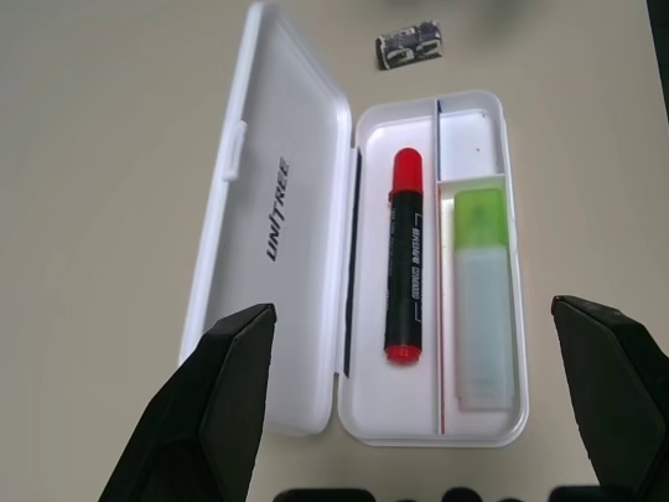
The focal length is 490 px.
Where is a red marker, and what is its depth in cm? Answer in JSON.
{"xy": [405, 260], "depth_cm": 25.0}
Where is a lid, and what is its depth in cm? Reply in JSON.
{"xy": [480, 211], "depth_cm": 25.3}
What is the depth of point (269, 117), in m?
0.227
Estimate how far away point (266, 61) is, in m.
0.229
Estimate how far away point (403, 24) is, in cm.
34.0
